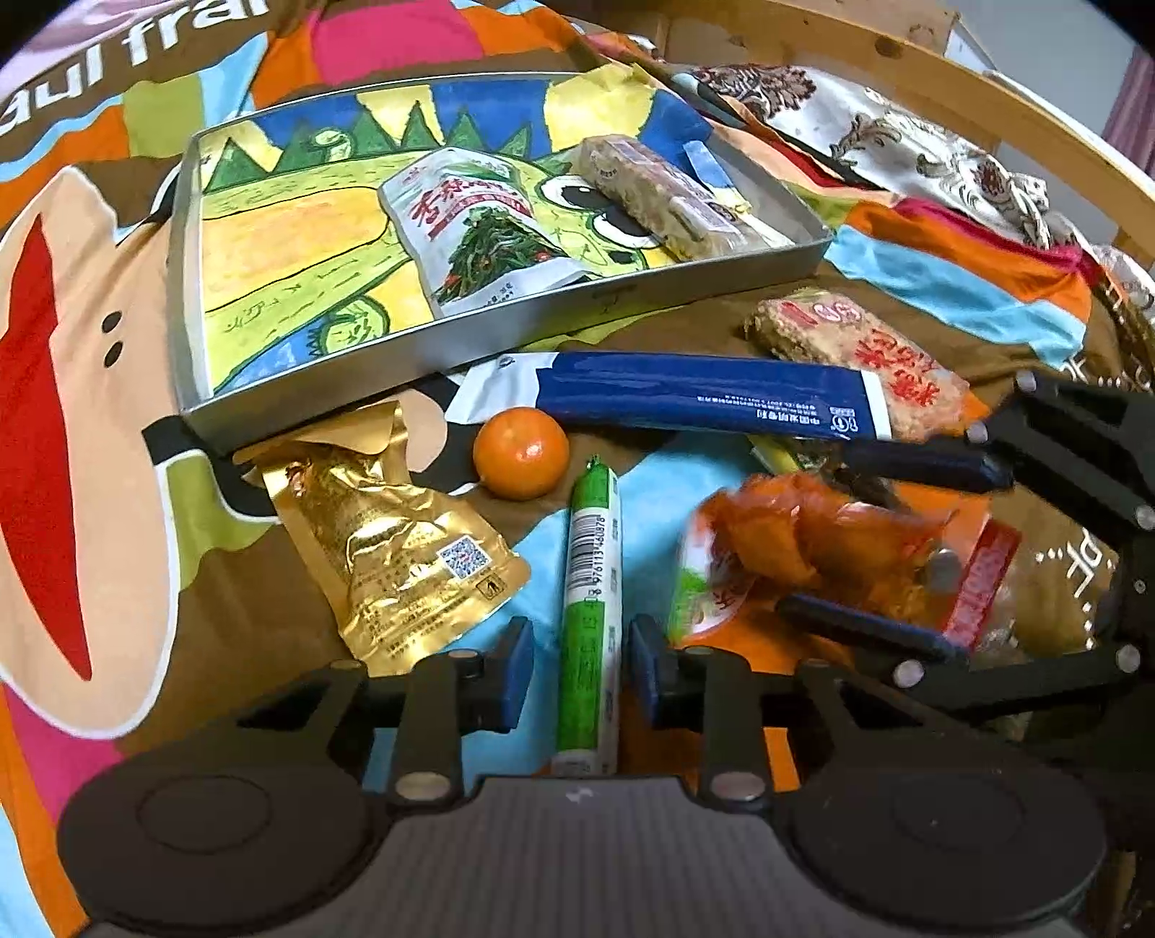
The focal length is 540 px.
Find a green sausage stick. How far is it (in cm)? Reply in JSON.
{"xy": [590, 612], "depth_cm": 14.5}
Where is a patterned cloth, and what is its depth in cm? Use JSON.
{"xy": [881, 137], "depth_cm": 31.1}
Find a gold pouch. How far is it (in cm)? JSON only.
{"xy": [390, 549], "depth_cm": 16.0}
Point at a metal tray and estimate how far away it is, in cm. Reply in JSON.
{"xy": [505, 327], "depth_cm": 20.8}
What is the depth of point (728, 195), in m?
0.309
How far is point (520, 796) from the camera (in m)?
0.056
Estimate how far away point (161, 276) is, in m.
0.192
